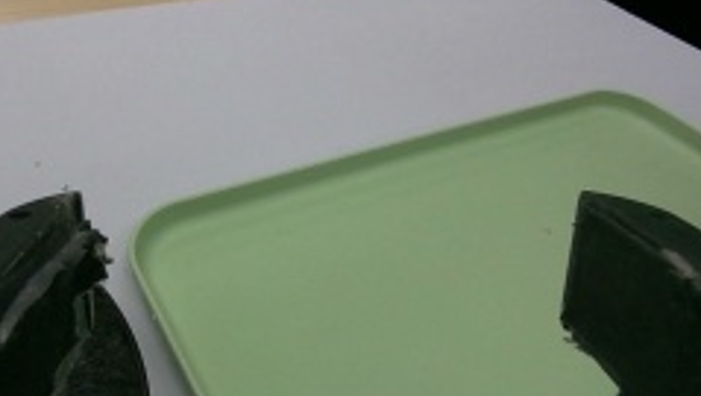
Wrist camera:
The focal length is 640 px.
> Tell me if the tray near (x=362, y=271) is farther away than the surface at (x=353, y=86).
No
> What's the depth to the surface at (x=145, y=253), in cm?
28.4 centimeters
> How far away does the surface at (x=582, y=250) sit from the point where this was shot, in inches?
3.8 inches
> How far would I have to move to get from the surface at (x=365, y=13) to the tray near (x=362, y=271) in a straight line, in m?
0.296 meters
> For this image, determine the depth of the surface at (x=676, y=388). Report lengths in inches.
3.2 inches
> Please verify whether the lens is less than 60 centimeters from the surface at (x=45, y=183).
Yes
